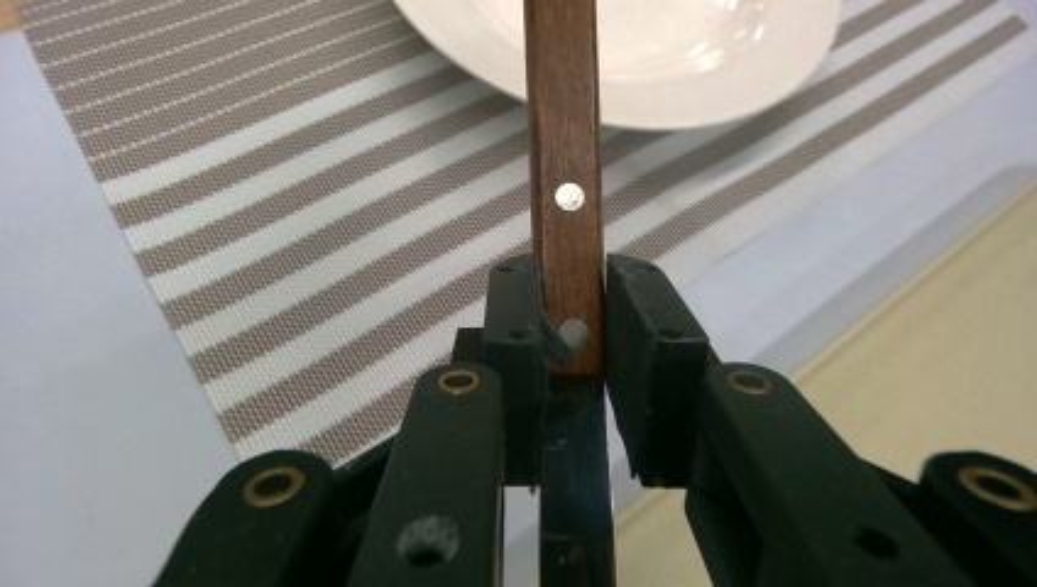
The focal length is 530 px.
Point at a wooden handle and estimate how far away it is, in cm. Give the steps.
Pixel: (566, 262)
Opposite edges: (533, 190), (601, 188)
Apparent size = √((601 - 533)² + (190 - 188)²) = 68 px
True size ≈ 1.3 cm
Depth = focal length · true size / apparent size = 530 · 1.3 / 68 = 10.1 cm
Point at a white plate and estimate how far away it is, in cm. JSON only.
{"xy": [703, 59], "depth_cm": 23.8}
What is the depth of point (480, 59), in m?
0.200
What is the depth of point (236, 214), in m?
0.200
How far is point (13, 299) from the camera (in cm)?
17.9
